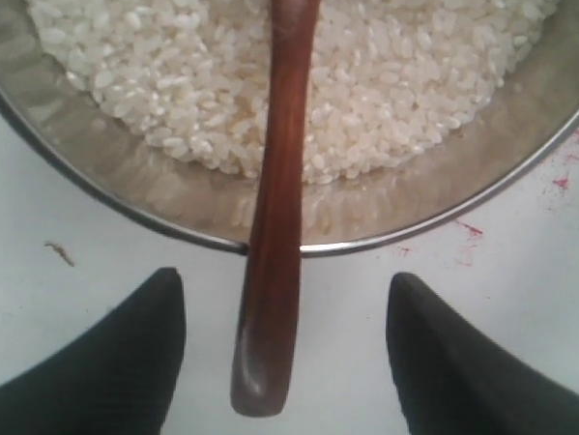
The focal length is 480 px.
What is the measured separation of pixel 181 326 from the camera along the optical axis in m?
0.119

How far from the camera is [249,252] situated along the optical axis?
0.368 feet

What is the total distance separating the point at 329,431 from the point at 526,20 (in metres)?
0.248

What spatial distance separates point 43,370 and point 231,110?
7.2 cm

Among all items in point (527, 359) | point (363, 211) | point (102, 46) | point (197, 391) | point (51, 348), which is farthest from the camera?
point (527, 359)

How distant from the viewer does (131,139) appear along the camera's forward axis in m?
0.117

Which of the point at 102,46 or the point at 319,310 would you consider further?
the point at 319,310

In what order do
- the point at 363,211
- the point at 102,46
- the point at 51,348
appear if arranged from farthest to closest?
the point at 51,348 → the point at 363,211 → the point at 102,46

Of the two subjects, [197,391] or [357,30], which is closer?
[357,30]

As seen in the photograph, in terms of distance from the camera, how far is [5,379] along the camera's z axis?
0.712 feet

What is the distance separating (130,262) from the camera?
19.7 centimetres

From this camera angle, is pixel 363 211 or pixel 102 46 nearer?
pixel 102 46

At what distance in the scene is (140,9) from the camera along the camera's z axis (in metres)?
0.104

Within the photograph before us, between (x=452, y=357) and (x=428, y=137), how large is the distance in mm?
68

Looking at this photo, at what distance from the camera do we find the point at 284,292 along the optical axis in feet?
0.372

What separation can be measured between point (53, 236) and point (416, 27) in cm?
14.8

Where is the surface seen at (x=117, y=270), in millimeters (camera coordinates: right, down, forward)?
(-71, 22, 198)

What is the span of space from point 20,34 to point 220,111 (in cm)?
4.5

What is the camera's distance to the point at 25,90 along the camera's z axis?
92 mm

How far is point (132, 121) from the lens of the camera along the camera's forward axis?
4.53 inches

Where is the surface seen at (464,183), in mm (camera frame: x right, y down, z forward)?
(44, -9, 121)

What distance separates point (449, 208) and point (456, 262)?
124mm

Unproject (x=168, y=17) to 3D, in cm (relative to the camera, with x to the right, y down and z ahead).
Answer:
(-2.7, -4.5, 10.6)
